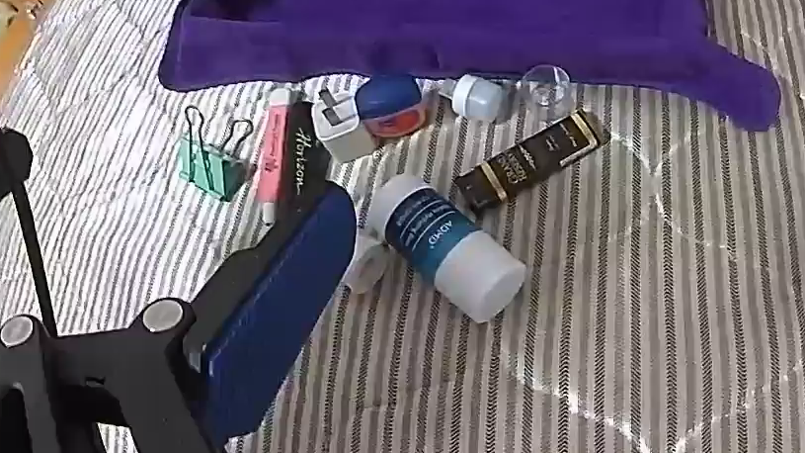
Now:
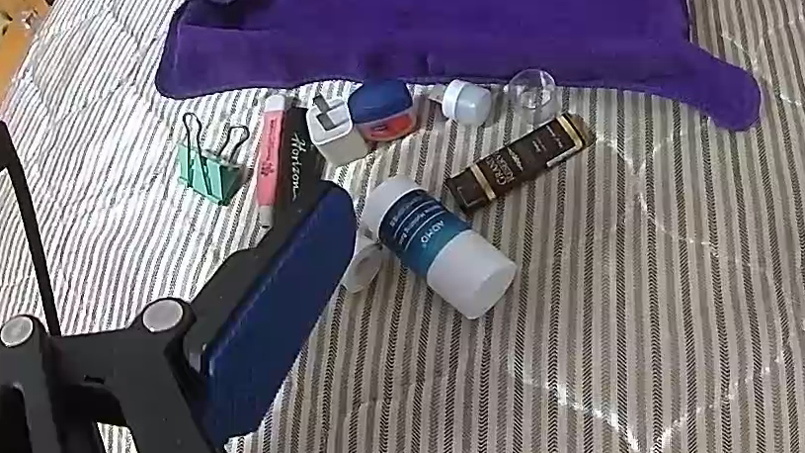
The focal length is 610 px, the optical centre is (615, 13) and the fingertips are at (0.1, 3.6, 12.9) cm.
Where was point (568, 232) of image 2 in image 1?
[581, 235]
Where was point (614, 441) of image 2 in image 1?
[627, 450]
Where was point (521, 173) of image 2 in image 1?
[533, 172]
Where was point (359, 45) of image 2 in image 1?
[365, 40]
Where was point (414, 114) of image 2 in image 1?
[423, 110]
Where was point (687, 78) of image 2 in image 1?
[703, 78]
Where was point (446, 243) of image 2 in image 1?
[454, 245]
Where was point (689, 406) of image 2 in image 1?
[705, 415]
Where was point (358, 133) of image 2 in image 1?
[365, 128]
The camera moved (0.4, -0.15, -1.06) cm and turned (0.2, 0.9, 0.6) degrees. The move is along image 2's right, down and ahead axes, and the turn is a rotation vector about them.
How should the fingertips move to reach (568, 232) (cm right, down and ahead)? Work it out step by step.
Same point in image 1: (581, 235)
Lens distortion: small
With the camera's turn undone = (581, 235) rotated by (-0.2, -0.9, -0.6) degrees = (574, 238)
Disparity in x = 574 - 568 = 6 px, too small to triangulate
Depth by eye ≈ 30.0 cm
Right of the camera ≈ -2.4 cm
Down from the camera ≈ 11.3 cm
Offset = (right, down, depth) - fingertips = (-2.4, 11.3, 30.0) - (0.1, 3.6, 12.9) = (-2.5, 7.7, 17.1) cm
If I closed now, would that point be between the fingertips? no
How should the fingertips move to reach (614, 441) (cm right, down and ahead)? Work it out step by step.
Same point in image 1: (627, 450)
Lens distortion: too large to triangulate
Depth by eye ≈ 22.7 cm
Right of the camera ≈ 0.0 cm
Down from the camera ≈ 19.4 cm
Offset = (right, down, depth) - fingertips = (0.0, 19.4, 22.7) - (0.1, 3.6, 12.9) = (-0.1, 15.8, 9.8) cm
If I closed now, would that point be between the fingertips? no
